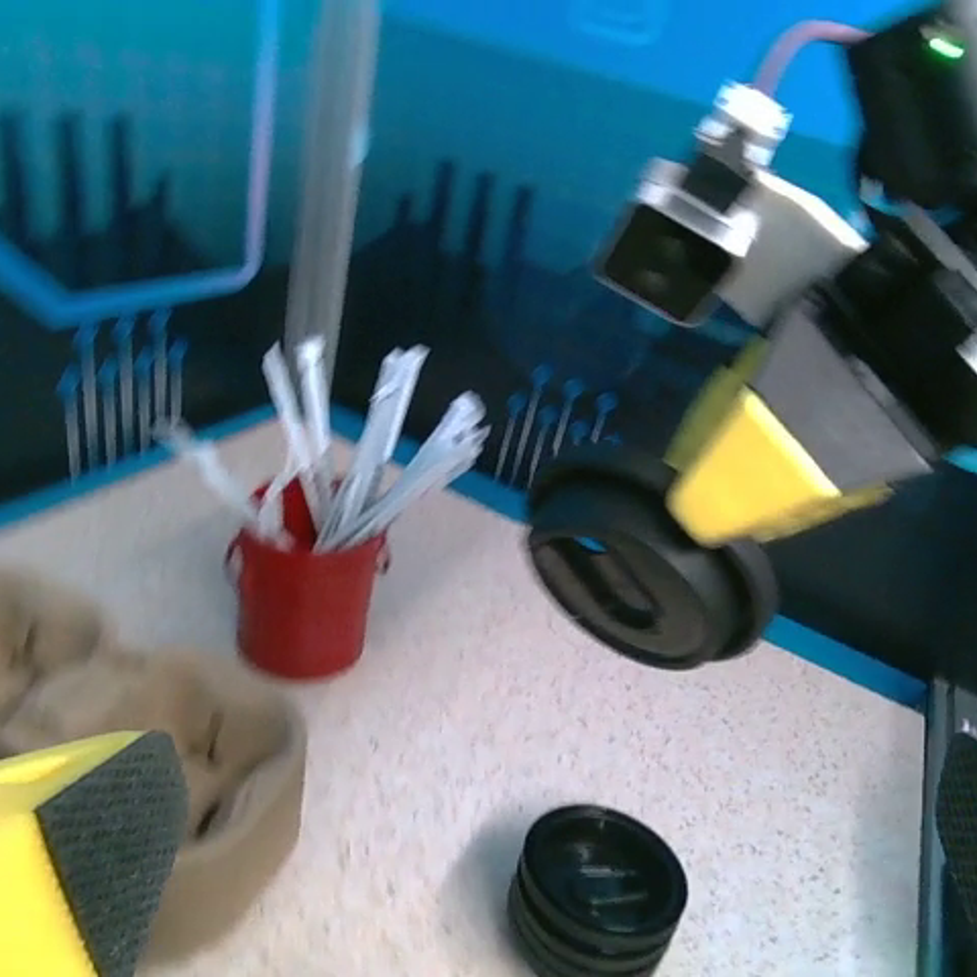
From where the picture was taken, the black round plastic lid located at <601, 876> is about 428 mm away.
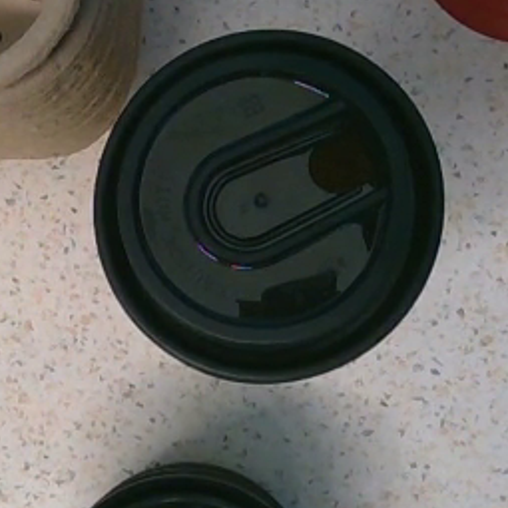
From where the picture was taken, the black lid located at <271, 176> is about 186 mm away.
